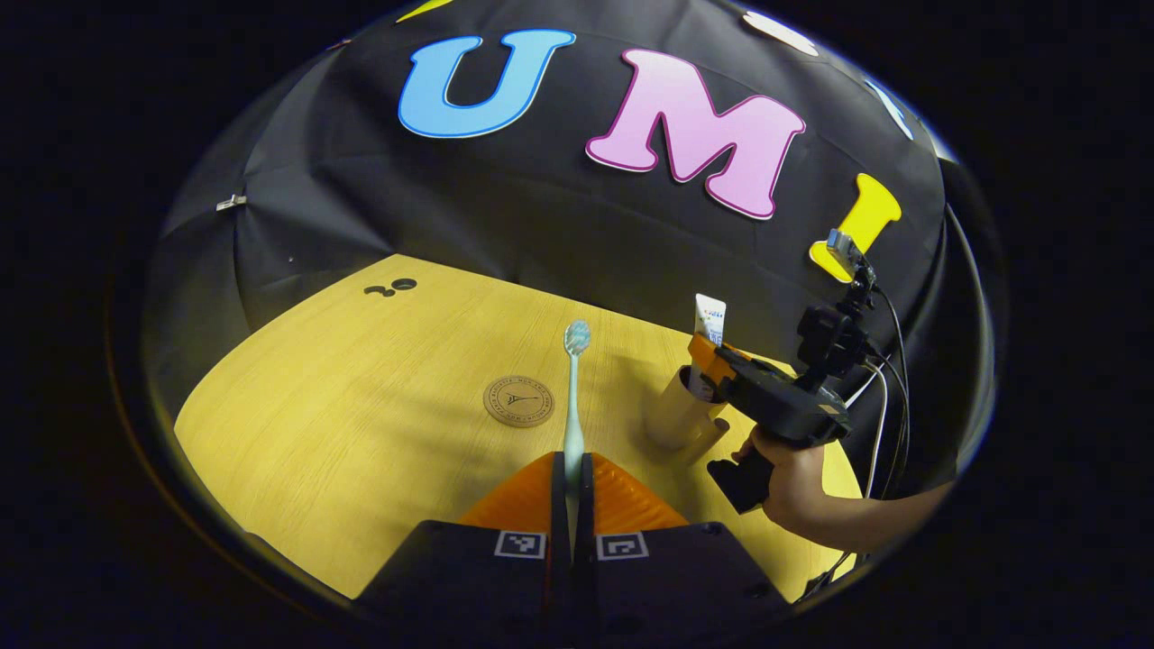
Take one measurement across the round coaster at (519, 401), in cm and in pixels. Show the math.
Physical size ≈ 9.3 cm
Opposite edges: (481, 398), (555, 404)
Apparent size = √((555 − 481)² + (404 − 398)²) = 74 px
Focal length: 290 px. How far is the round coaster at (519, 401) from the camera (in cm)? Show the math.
Distance = focal length × physical size ÷ apparent size = 290 × 9.3 ÷ 74 = 36.4 cm
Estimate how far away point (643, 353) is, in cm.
51.8
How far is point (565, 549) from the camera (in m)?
0.06
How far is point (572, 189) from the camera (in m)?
0.45
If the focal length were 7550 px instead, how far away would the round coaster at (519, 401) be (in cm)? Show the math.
Distance = focal length × physical size ÷ apparent size = 7550 × 9.3 ÷ 74 = 948.9 cm
